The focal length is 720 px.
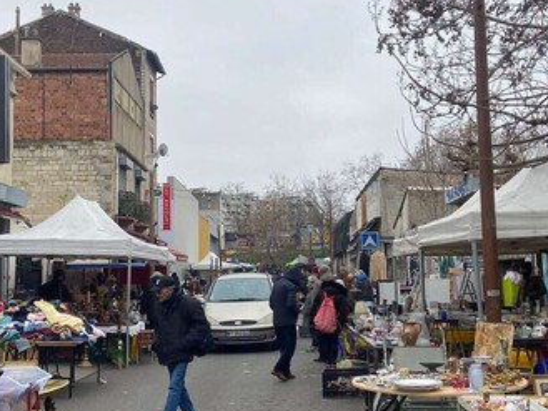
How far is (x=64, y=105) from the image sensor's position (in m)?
26.4

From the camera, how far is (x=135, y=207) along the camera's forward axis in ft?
94.3

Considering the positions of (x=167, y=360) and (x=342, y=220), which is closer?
(x=167, y=360)

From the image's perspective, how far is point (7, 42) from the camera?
30394 millimetres

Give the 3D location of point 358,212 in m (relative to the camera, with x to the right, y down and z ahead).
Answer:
(6.15, 0.51, 51.92)

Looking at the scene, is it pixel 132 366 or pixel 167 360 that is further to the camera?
pixel 132 366

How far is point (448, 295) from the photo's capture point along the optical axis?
20.1 meters

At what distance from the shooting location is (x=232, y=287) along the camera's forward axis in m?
17.5

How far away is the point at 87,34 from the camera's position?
33134 millimetres

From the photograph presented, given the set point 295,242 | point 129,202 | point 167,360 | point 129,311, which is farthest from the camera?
point 295,242

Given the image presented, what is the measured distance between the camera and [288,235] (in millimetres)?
67087

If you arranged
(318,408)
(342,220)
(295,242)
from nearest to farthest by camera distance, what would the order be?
1. (318,408)
2. (342,220)
3. (295,242)

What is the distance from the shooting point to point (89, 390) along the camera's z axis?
1124cm

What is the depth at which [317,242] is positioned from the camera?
6832cm

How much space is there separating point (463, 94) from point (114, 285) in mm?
10776

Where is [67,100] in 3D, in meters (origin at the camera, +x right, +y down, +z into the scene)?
(-7.58, -3.83, 26.48)

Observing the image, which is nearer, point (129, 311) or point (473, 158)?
point (473, 158)

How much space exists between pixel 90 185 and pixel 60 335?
16.4 m

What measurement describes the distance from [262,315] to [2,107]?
721 centimetres

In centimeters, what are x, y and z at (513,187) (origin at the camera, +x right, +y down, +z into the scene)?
(323, -24, 968)

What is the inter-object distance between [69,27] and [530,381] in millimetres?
30590

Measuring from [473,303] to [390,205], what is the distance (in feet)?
86.5

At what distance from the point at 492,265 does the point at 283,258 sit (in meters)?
58.0
